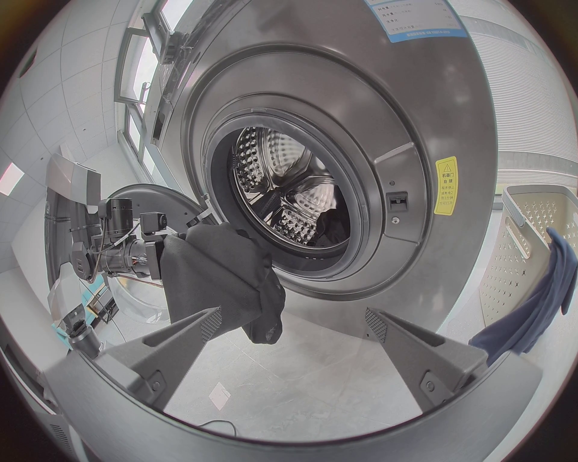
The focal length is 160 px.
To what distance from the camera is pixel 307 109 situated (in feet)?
0.421

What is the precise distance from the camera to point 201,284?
171mm

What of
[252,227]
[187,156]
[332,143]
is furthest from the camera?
[252,227]

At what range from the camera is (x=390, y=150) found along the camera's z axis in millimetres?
113

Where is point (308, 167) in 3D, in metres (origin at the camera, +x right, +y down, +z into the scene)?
(0.060, -0.198, 0.473)

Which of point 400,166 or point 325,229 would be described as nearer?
point 400,166

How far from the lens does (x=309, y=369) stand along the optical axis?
1.271 ft

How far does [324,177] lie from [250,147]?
0.274m

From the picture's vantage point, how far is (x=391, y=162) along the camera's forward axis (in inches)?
4.72

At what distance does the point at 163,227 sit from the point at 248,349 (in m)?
0.593

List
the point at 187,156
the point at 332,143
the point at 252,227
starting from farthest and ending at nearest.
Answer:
the point at 252,227 → the point at 187,156 → the point at 332,143

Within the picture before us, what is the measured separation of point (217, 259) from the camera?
0.619 ft

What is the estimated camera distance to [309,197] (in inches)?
22.08

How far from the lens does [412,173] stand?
11.2cm

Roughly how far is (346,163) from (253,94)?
0.434 feet

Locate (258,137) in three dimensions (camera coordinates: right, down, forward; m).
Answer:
(-0.108, -0.325, 0.492)

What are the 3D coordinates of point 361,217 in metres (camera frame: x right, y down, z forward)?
(0.083, -0.015, 0.172)

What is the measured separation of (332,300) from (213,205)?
355mm

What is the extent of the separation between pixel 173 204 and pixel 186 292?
0.251 meters

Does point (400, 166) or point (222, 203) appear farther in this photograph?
point (222, 203)

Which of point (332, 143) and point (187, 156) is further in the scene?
point (187, 156)

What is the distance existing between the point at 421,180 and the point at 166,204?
0.454 m

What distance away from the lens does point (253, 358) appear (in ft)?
1.577
